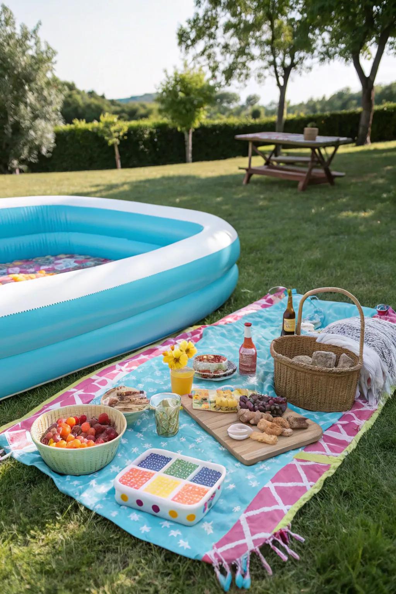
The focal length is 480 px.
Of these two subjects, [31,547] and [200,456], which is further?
[200,456]

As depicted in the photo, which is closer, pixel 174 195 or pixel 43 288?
pixel 43 288

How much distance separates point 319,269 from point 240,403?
7.92 feet

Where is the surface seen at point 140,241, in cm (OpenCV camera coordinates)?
(-55, -53, 462)

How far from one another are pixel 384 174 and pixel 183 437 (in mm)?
8335

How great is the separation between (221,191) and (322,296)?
4.92 metres

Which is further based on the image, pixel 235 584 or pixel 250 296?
pixel 250 296

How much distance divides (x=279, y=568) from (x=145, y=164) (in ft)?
56.9

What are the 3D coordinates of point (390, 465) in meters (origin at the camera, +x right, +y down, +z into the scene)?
(0.81, 0.70, 2.02)

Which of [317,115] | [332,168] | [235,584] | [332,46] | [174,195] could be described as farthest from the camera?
[317,115]

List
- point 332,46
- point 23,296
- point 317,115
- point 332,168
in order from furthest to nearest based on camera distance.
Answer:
point 317,115 → point 332,46 → point 332,168 → point 23,296

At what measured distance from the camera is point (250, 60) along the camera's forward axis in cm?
1513

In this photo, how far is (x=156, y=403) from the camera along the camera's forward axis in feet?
7.70

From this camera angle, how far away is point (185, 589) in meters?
1.48

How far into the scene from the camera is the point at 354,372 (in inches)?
91.0

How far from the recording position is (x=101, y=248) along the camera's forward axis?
4.93 m

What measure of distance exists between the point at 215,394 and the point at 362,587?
118cm

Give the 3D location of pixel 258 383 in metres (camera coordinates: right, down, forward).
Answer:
(0.34, 0.48, 2.68)

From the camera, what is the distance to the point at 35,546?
64.9 inches

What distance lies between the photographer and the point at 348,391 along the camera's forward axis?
2.39 metres

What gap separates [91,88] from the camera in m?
35.9

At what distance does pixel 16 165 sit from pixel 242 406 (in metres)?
17.1

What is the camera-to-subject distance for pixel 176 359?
2480 millimetres
